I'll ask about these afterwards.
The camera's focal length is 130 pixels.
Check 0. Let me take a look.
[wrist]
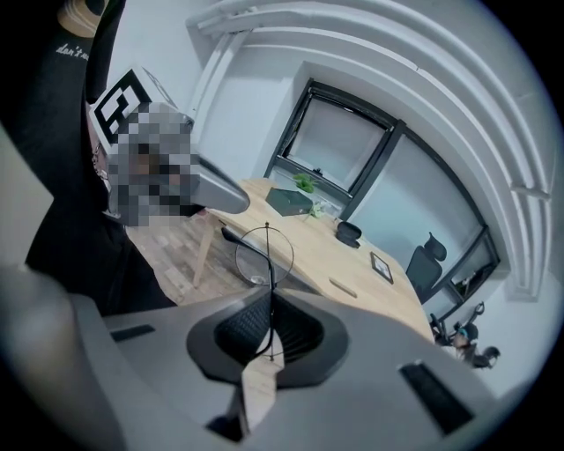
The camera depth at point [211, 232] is 59.5 centimeters.
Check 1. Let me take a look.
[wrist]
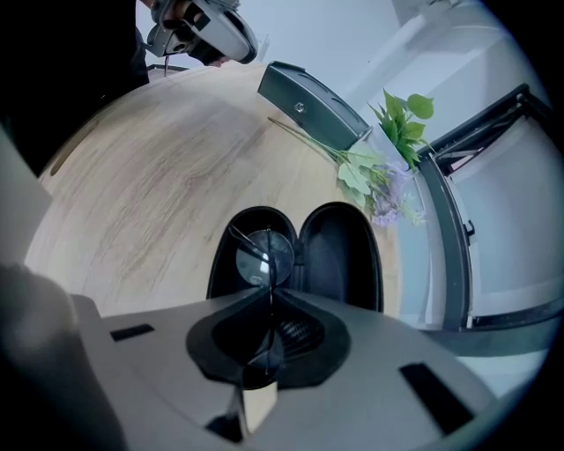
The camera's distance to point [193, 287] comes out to 10.4 centimeters.
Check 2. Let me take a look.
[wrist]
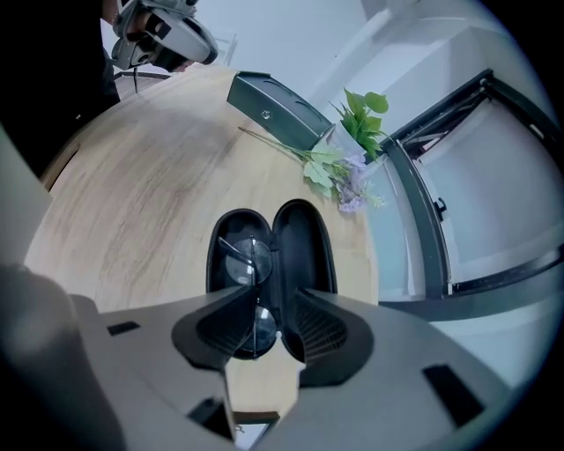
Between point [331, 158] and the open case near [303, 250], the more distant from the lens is point [331, 158].
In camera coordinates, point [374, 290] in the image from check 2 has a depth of 27.6 centimeters.
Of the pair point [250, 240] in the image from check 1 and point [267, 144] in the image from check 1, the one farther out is point [267, 144] in the image from check 1.
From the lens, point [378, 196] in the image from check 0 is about 111.9 centimeters away.
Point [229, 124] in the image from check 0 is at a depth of 102.9 centimeters.
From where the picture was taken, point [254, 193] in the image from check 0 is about 69.5 centimeters away.
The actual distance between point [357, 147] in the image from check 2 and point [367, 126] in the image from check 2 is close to 6.0 centimeters.
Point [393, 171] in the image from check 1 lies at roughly 16.1 centimeters from the camera.
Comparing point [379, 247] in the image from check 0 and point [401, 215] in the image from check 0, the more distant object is point [379, 247] in the image from check 0.
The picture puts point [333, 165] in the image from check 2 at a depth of 23.4 centimeters.
